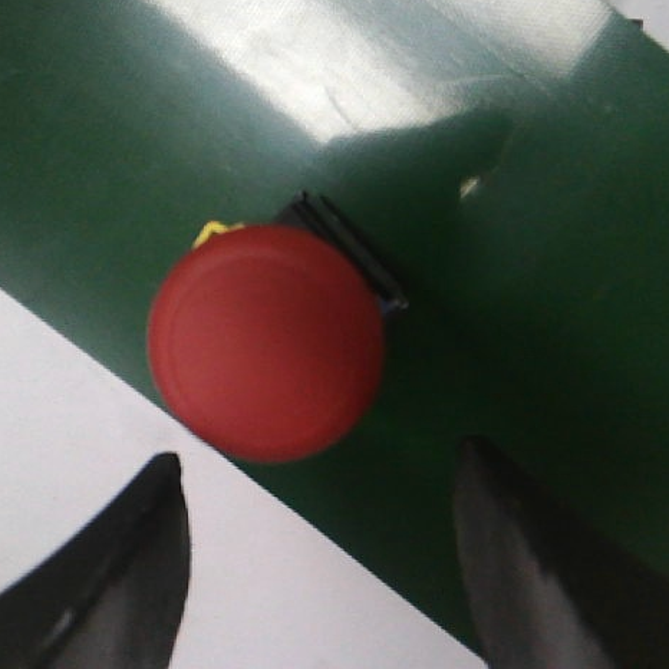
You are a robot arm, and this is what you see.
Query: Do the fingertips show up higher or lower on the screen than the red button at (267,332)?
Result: lower
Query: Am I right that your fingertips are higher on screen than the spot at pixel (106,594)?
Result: yes
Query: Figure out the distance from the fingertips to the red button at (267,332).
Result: about 3.1 centimeters
